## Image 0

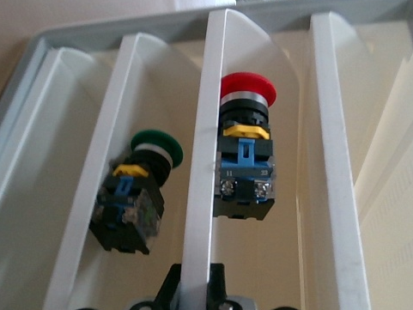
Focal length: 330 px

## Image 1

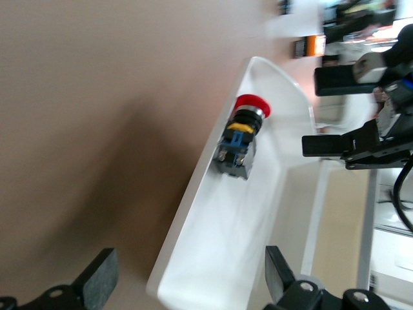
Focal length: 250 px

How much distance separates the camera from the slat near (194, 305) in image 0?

approximately 13.0 cm

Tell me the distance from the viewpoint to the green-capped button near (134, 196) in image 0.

approximately 18.6 cm

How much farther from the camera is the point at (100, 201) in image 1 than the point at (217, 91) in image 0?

12.1 cm

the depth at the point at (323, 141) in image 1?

approximately 34.3 cm

